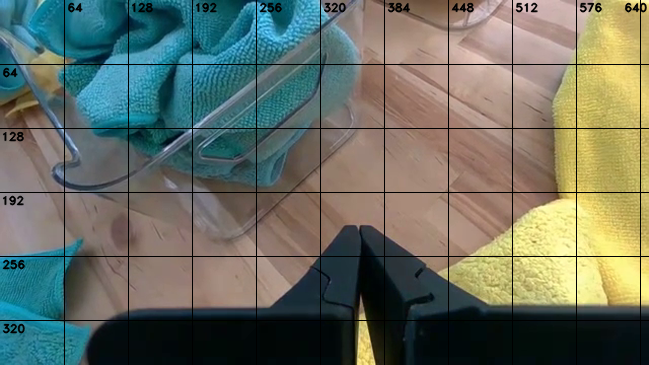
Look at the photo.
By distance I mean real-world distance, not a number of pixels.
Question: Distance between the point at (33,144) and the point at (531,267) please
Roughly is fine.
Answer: My estimate is 16 inches.

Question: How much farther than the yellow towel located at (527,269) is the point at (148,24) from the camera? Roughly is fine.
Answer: 1 inch more distance.

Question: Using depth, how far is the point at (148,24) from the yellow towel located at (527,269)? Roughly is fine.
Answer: I'd say 10 inches.

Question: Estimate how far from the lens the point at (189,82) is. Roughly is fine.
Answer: The camera is 6 inches from the point at (189,82).

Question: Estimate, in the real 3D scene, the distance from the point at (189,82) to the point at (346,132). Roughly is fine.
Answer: Around 5 inches, point to point.

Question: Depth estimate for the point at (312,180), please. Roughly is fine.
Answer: Close to 9 inches.

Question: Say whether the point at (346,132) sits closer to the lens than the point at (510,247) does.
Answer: No

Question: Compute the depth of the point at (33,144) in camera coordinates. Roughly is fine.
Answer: Somewhere near 12 inches.

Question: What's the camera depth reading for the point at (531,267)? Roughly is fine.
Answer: Approximately 6 inches.

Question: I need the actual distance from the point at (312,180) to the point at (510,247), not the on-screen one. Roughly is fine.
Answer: Roughly 5 inches in a straight line.

